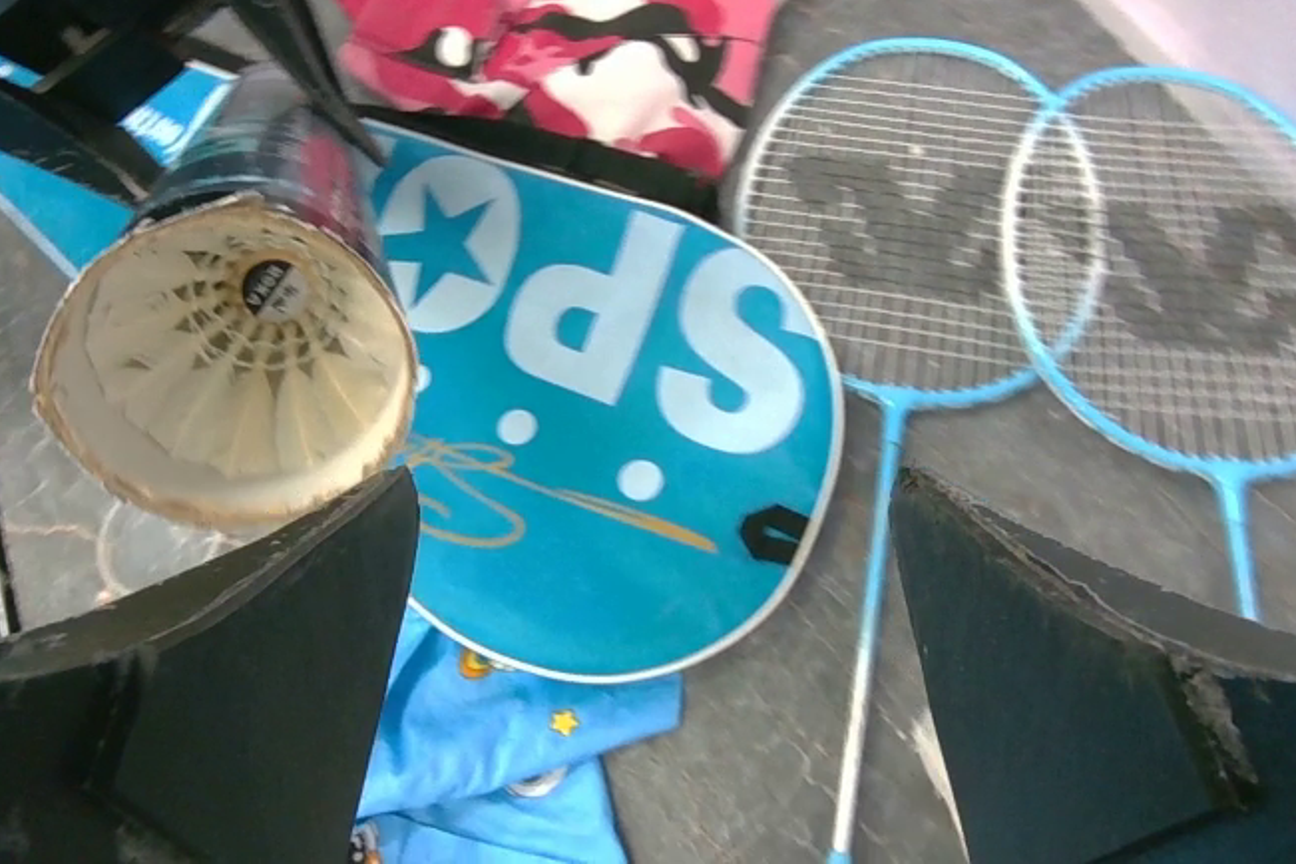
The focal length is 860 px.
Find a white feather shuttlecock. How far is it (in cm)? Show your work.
Pixel: (223, 367)
Edge pixels: (161, 512), (304, 226)
Size in pixels = √((304 - 161)² + (512 - 226)²) = 320 px
Physical size ≈ 6.4 cm
Depth = focal length · physical size / size in pixels = 860 · 6.4 / 320 = 17.2 cm
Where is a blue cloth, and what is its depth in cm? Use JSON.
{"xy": [482, 789], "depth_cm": 36.7}
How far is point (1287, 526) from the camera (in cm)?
40.6
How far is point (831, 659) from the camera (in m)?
0.401
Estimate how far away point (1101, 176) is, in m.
0.475
